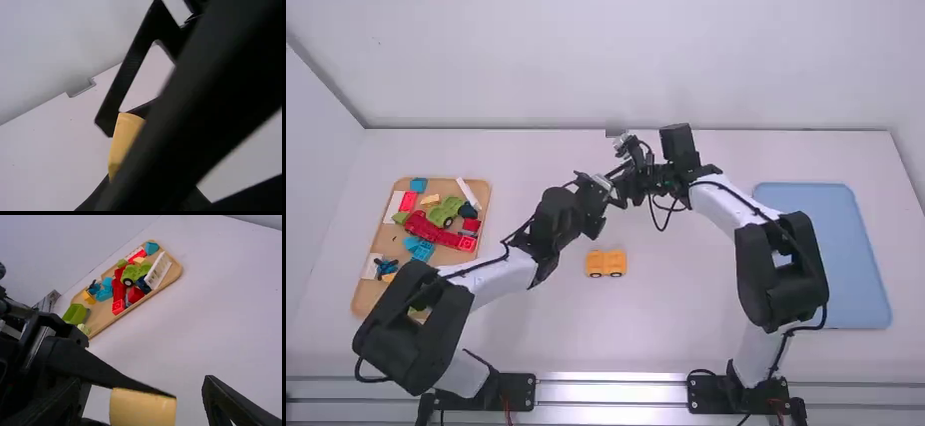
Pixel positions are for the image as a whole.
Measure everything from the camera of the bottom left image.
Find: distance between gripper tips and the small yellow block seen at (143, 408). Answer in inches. About 0.5 inches.
